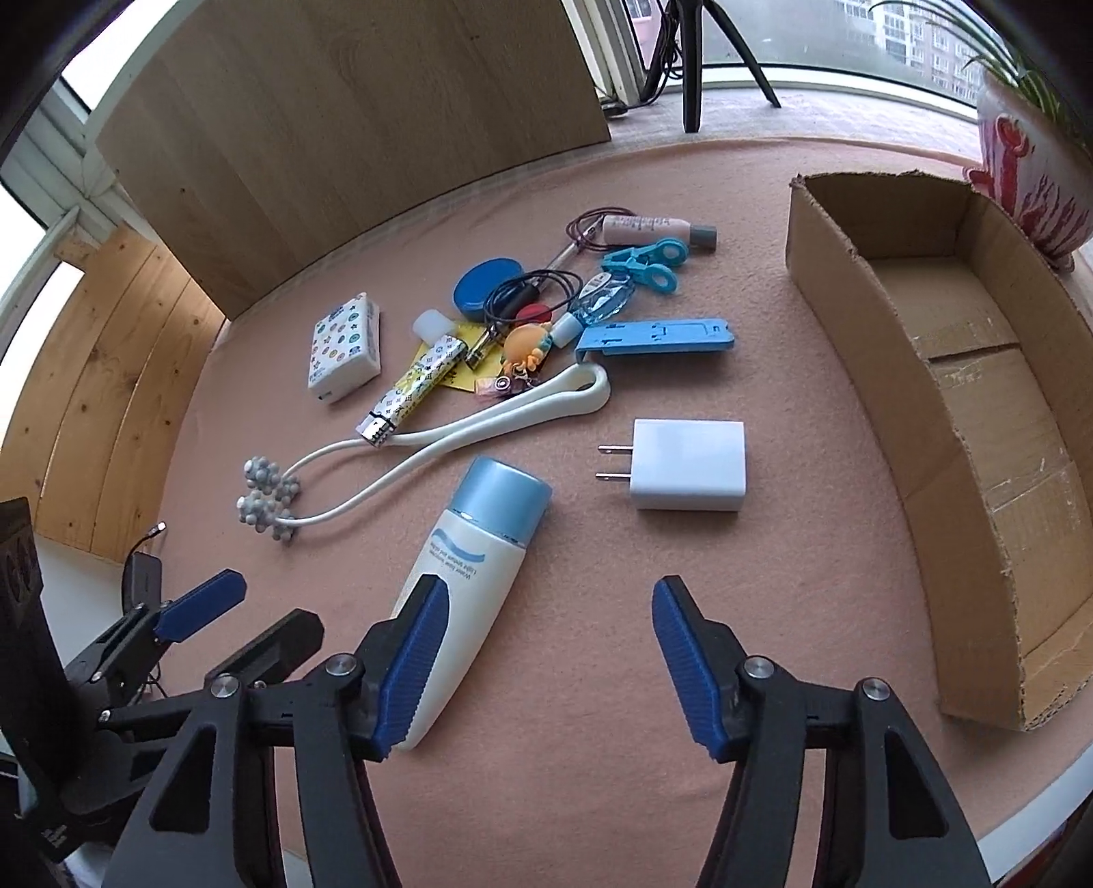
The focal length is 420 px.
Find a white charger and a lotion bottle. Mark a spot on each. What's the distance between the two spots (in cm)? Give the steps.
White charger: pixel (684, 464), depth: about 15.6 cm
Lotion bottle: pixel (476, 547), depth: about 17.0 cm
Offset across the image: about 8.9 cm
Depth offset = 17.0 - 15.6 = 1.4 cm
Distance = sqrt(offset across the image^2 + depth offset^2) = sqrt(8.9^2 + 1.4^2) = 9.0 cm
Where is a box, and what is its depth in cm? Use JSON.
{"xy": [347, 337], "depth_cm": 25.5}
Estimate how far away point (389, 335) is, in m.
0.28
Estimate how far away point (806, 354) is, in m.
0.18
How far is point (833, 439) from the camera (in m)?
0.16
